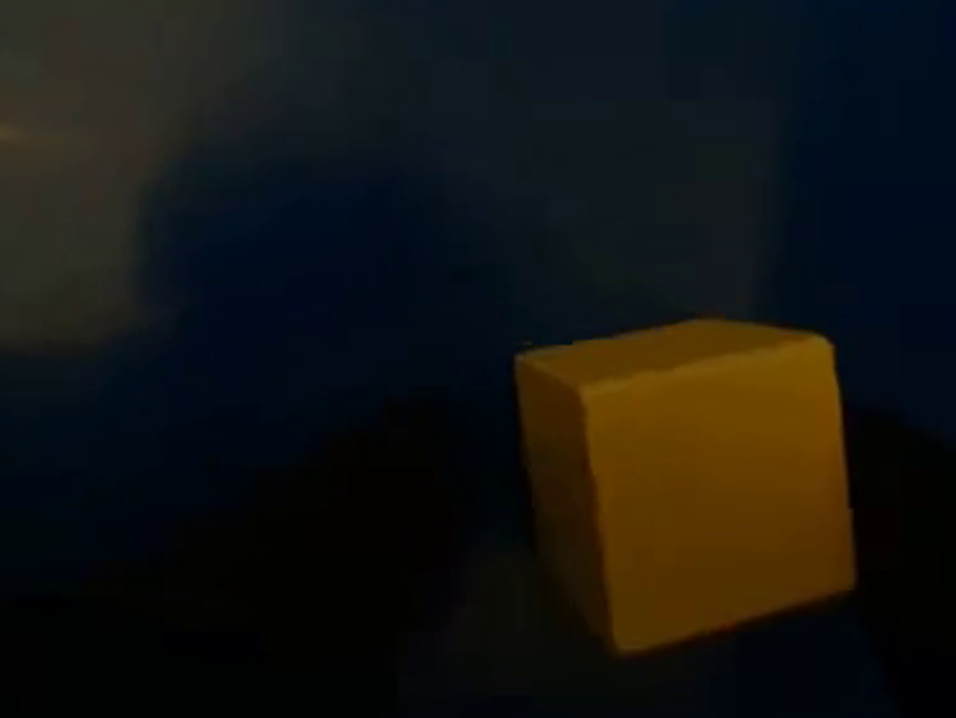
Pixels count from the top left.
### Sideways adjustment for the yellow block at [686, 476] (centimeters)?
right by 0.6

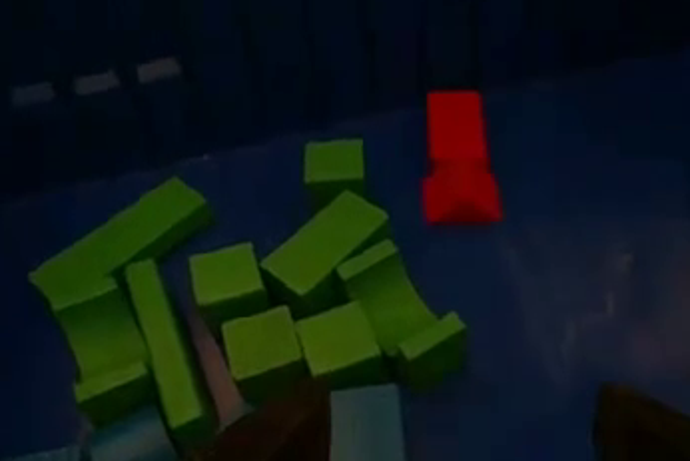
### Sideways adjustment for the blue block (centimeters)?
left by 1.9

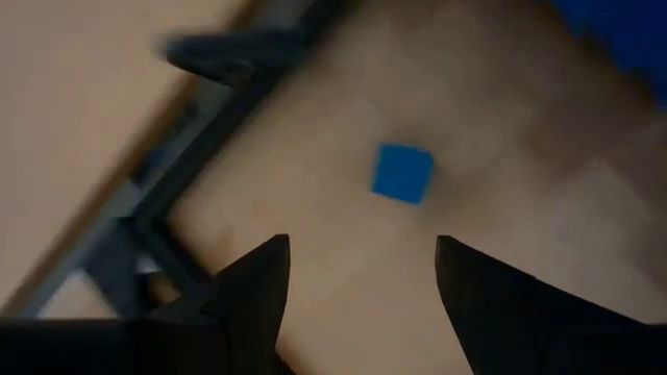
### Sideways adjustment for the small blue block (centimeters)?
right by 2.9

